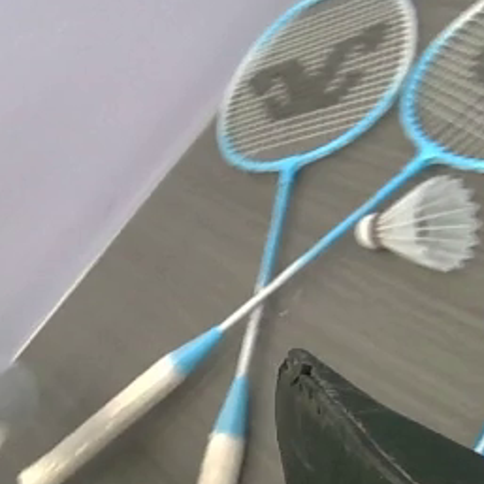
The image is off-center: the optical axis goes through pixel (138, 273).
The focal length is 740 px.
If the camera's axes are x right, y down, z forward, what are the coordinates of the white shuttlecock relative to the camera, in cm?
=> [20.1, -3.1, 50.6]
